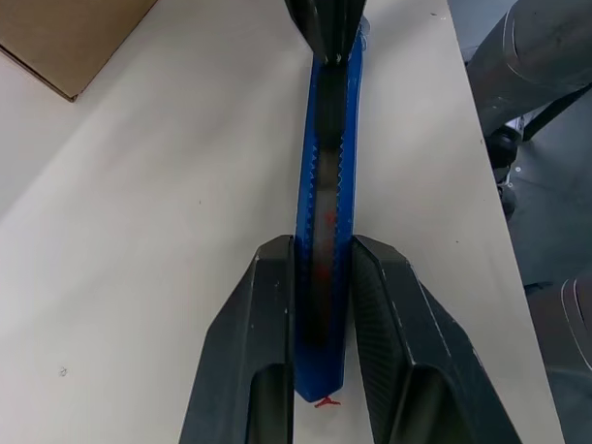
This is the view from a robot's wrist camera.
Q1. Tell me whether pixel (324, 349) is closer to the camera than pixel (150, 206).
A1. Yes

Q2. pixel (440, 335) vs the blue cutter at (327, 183), which is further away
Tell me briefly.
A2. The blue cutter at (327, 183) is the more distant one.

Q3. Depth reading at pixel (294, 78)? Tell me briefly.
A3. Roughly 130 mm from the viewpoint.

Q4. What's the depth to pixel (450, 61)? Tell me briefly.
A4. I'd estimate 132 mm.

Q5. Find the depth of pixel (246, 122). Tell me briefly.
A5. It's about 128 mm away.

Q6. I need to know if pixel (184, 151) is closer than 60 mm to the camera.
A6. No

